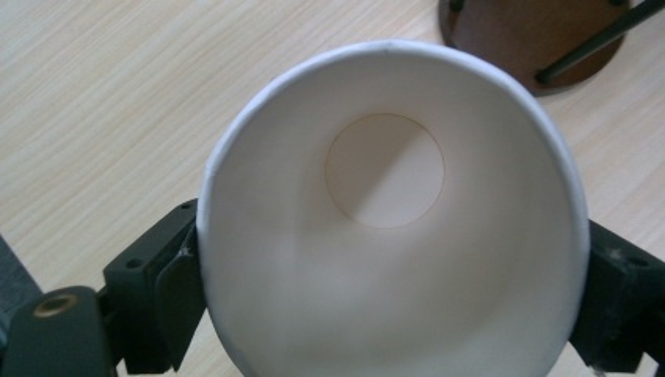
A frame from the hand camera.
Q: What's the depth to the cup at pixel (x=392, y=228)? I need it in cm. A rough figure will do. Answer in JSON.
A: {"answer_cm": 13}
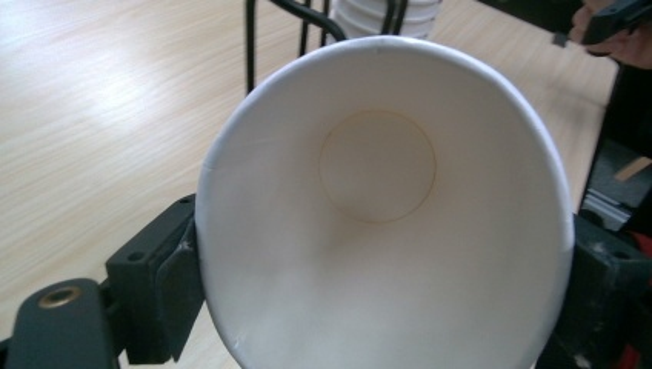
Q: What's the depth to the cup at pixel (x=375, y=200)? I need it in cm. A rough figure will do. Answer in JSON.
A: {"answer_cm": 12}
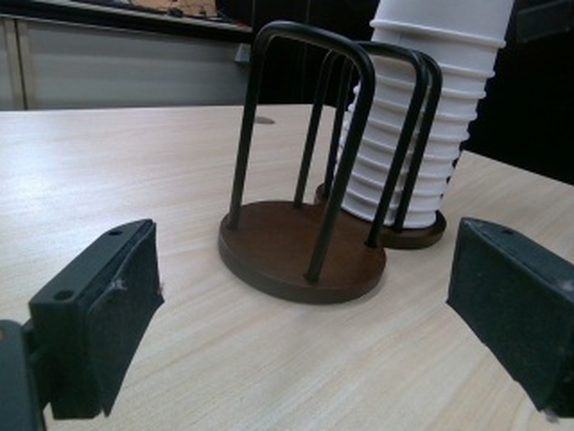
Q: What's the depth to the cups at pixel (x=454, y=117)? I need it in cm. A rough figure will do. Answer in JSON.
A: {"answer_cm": 25}
